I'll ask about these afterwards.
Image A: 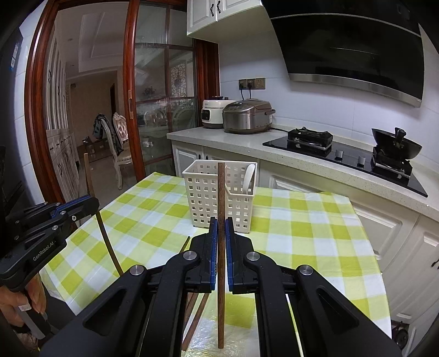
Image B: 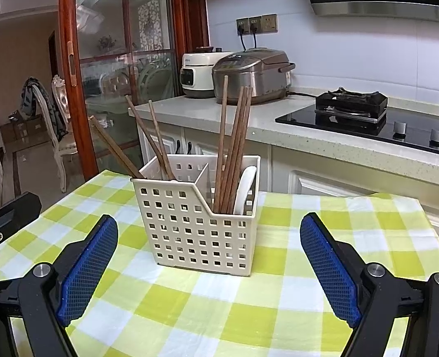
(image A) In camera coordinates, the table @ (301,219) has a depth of forty-one centimetres.
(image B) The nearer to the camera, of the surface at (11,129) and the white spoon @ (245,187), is the white spoon @ (245,187).
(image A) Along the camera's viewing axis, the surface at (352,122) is seventy-seven centimetres out.
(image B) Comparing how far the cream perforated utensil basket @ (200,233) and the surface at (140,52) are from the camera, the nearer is the cream perforated utensil basket @ (200,233).
